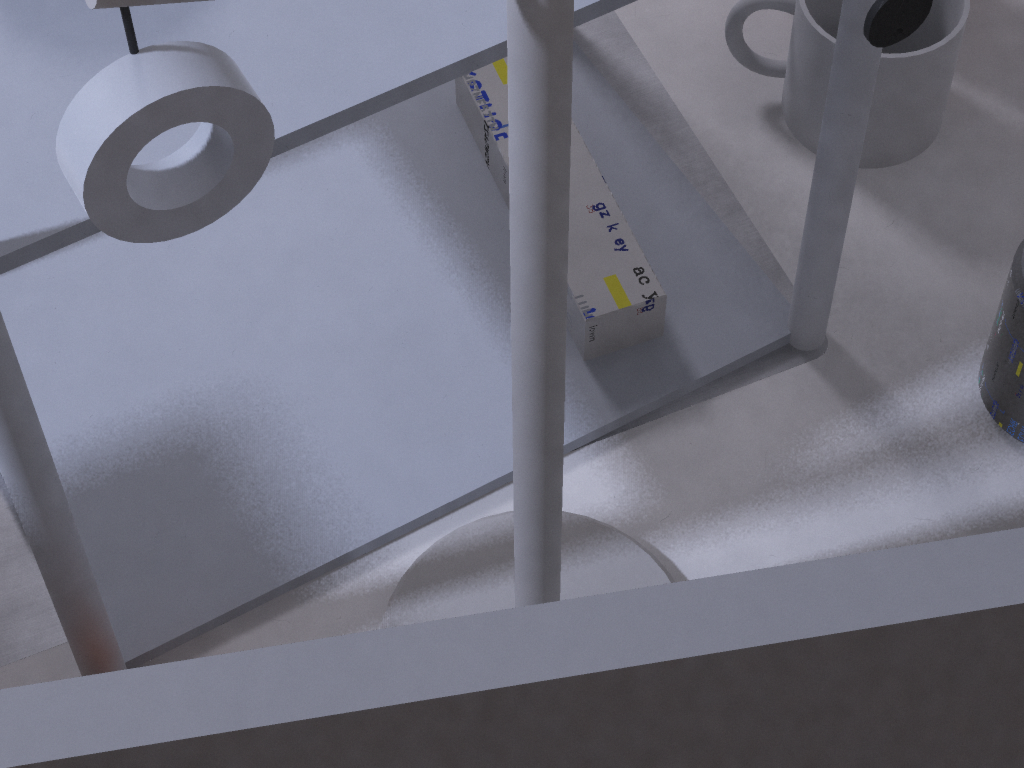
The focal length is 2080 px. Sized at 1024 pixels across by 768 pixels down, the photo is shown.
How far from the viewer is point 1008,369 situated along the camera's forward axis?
101.9 centimetres

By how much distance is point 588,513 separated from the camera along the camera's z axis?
103.2 cm

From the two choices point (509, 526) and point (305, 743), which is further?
point (509, 526)

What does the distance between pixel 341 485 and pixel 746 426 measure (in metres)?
0.21

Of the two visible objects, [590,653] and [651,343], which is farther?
[651,343]

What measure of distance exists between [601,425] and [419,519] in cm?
10.5

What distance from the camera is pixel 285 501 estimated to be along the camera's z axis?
1.03 meters

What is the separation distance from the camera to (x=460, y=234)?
1.12m

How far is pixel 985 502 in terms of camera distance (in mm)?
1033

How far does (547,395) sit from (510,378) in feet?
0.91

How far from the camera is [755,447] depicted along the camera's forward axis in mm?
1053

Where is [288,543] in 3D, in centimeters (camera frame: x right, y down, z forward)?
(-10.9, 7.8, 101.3)

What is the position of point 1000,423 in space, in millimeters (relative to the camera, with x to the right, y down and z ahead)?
(247, 20, 1050)

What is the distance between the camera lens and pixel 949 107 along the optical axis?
3.878ft

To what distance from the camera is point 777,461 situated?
1.05 metres

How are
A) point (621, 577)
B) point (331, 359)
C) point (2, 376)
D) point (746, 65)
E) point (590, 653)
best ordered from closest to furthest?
point (590, 653) → point (2, 376) → point (621, 577) → point (331, 359) → point (746, 65)

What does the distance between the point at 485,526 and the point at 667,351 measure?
0.14 metres
